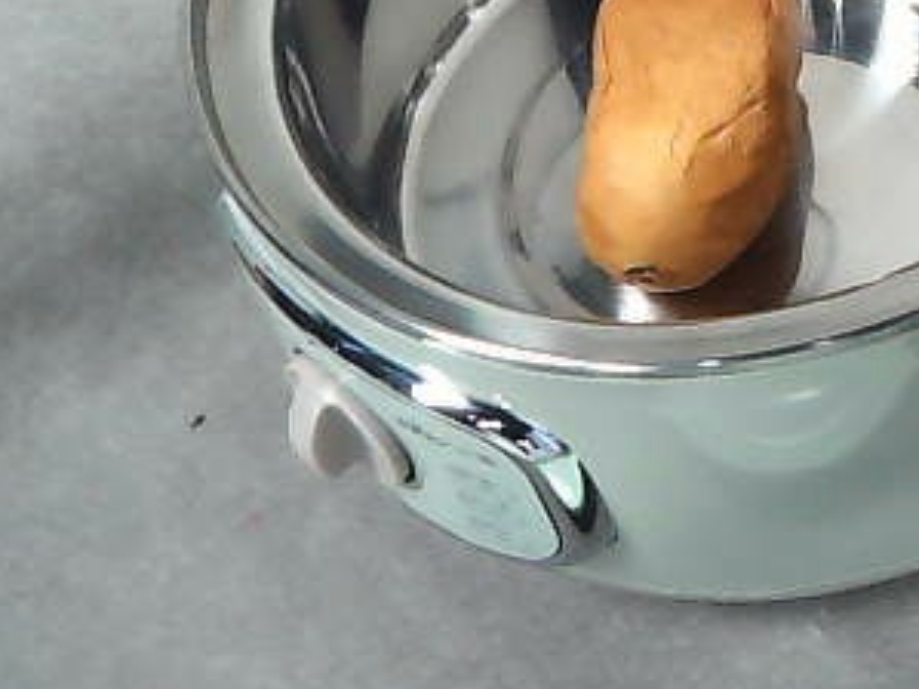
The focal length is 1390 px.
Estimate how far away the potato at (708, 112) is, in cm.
33.6
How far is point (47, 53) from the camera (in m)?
0.534
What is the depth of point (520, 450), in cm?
28.8
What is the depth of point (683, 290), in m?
0.349
